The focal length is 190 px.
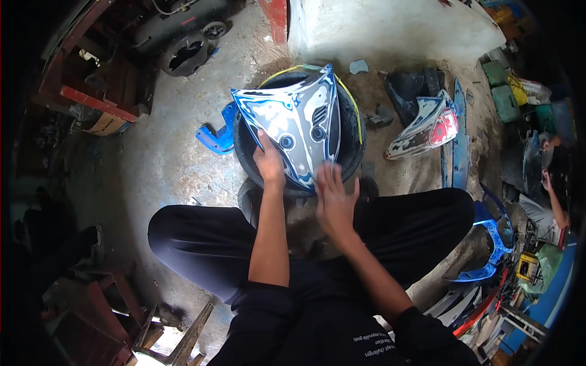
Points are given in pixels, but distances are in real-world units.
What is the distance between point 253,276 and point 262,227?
9.9cm

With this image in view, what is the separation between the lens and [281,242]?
0.362 m

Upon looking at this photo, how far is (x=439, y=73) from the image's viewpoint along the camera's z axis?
55.0 cm

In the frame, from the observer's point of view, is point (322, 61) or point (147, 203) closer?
point (322, 61)

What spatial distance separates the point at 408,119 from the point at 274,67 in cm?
61.8

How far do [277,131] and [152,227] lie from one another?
333 millimetres

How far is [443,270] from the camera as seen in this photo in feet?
2.428

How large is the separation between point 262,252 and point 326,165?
0.768ft

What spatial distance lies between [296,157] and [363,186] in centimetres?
41.6

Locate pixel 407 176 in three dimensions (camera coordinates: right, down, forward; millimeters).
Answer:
(476, -54, 704)

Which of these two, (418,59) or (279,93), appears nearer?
(279,93)

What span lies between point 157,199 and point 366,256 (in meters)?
0.854

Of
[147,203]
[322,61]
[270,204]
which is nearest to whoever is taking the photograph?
[270,204]

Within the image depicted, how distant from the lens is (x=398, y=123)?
684 millimetres

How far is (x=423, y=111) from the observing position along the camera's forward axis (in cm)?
54.6

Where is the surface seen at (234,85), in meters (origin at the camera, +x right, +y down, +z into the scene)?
(-0.265, -0.440, 0.680)

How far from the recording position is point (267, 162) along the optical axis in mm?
397

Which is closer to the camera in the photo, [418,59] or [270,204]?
[270,204]

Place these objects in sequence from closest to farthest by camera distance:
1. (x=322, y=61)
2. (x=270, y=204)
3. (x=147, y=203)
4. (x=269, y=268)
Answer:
(x=269, y=268)
(x=270, y=204)
(x=322, y=61)
(x=147, y=203)

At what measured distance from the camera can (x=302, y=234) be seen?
717 mm

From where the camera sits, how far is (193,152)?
69.1 centimetres

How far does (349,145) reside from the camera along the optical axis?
49.1 centimetres

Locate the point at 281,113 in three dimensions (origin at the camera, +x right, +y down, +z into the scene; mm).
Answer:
(-32, -169, 394)
